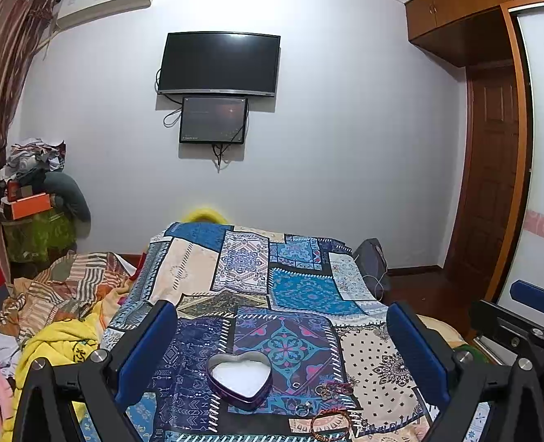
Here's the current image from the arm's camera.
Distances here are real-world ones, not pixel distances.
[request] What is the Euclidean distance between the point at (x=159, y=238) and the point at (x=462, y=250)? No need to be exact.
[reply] 225 centimetres
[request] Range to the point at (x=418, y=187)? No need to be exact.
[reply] 180 centimetres
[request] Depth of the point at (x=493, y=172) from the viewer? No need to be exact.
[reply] 137 centimetres
